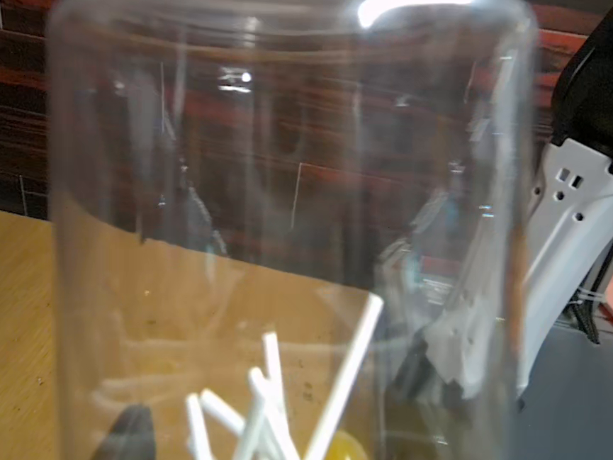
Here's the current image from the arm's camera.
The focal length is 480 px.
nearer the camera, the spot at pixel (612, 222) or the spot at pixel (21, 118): the spot at pixel (612, 222)
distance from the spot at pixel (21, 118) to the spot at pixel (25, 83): 55 mm
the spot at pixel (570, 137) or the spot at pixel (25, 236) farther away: the spot at pixel (25, 236)
